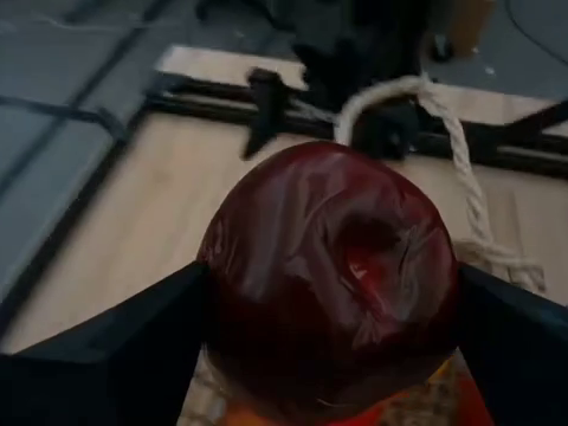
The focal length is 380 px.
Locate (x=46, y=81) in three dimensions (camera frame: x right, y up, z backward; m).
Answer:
(-1.273, 0.709, -2.097)

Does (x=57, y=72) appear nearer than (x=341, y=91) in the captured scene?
No

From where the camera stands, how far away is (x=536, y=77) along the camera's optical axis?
1.950 meters

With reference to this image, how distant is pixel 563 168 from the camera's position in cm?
53.3

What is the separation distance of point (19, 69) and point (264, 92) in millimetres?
2356

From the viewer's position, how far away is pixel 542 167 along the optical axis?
0.537 m

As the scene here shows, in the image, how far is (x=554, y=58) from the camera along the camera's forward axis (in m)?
2.051

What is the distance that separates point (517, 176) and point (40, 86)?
7.598 feet

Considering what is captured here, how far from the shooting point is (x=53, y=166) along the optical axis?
1.767m

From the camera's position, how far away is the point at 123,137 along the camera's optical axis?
57.7cm

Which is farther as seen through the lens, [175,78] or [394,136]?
[175,78]

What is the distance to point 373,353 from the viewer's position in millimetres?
80

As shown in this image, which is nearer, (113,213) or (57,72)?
(113,213)

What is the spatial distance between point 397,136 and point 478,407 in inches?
9.83

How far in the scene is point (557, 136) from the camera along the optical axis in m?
0.552

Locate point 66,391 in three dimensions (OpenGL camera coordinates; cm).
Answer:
(-2.7, -2.2, -4.8)

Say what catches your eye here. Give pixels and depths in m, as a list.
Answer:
- dark red apple (331, 272): 0.083 m

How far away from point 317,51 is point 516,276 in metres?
0.253
